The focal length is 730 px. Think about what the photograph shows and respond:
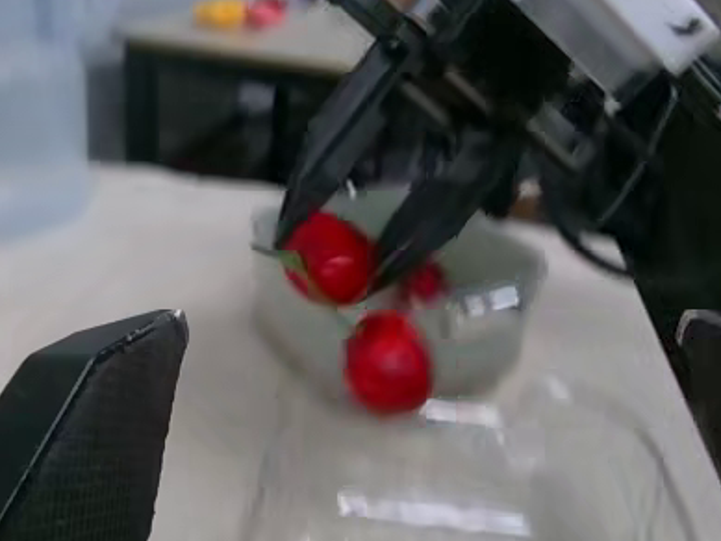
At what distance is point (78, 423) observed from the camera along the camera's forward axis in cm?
6.8

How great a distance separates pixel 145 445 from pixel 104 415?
12 millimetres

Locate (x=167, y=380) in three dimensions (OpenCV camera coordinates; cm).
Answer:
(-2.4, 1.4, 9.2)

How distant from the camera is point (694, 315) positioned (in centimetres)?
9.8

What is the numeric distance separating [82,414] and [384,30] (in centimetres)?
17.6

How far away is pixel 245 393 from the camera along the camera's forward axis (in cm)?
41.0

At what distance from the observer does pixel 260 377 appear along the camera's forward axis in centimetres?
42.7

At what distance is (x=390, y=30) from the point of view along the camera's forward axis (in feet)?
0.71

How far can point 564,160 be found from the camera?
0.24 metres

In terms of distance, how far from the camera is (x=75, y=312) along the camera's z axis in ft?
1.57

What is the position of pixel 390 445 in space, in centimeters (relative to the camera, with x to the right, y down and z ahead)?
(1.6, 9.3, 38.4)

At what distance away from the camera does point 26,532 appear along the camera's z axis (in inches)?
2.32

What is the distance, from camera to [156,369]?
0.09 m

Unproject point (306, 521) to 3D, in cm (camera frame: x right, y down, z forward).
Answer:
(-2.4, 11.4, 32.9)
